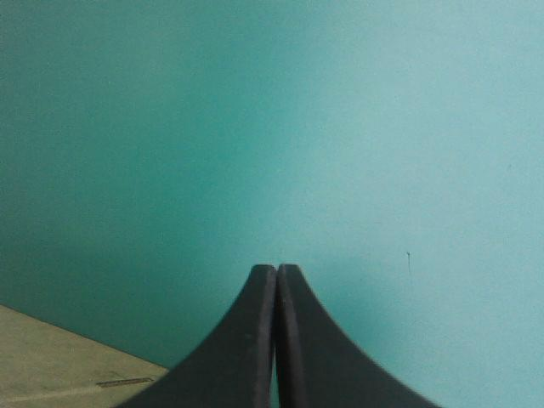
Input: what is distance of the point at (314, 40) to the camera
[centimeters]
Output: 32.2 cm
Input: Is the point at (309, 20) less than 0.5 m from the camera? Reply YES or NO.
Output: YES
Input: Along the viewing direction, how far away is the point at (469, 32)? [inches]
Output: 11.9 in
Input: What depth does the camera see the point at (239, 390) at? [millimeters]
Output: 63 mm
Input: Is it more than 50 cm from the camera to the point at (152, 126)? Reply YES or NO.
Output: NO
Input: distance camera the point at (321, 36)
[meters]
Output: 0.322 m
